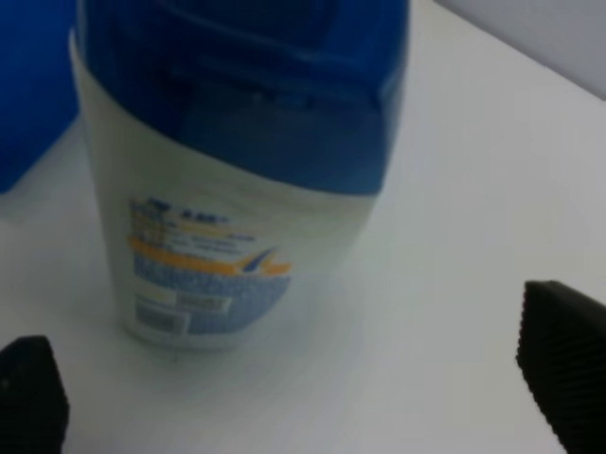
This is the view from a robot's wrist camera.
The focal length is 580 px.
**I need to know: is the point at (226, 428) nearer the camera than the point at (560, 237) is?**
Yes.

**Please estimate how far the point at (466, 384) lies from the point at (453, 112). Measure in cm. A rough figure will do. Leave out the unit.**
15

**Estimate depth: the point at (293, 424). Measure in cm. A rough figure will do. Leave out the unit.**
22

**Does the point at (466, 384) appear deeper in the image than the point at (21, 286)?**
Yes.

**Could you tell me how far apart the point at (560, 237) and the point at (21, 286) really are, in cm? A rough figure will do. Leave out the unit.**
26

